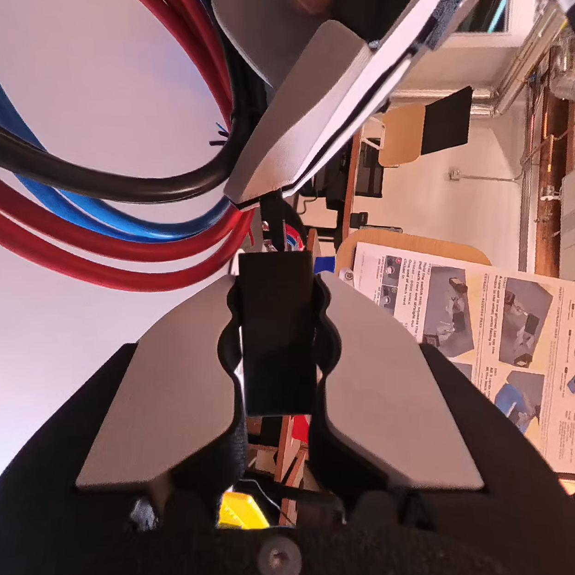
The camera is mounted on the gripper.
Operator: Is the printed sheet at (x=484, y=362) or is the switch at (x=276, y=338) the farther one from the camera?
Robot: The printed sheet
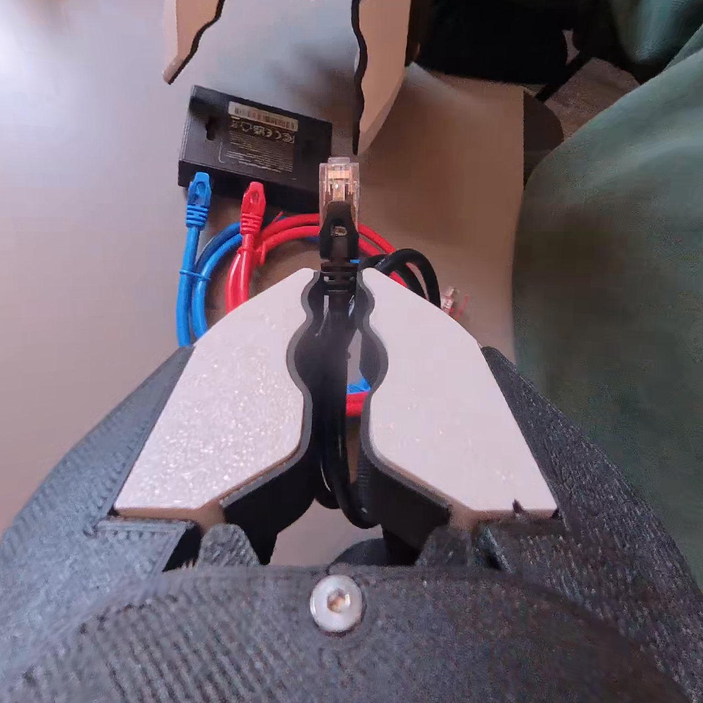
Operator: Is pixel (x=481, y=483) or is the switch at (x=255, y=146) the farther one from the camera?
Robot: The switch at (x=255, y=146)
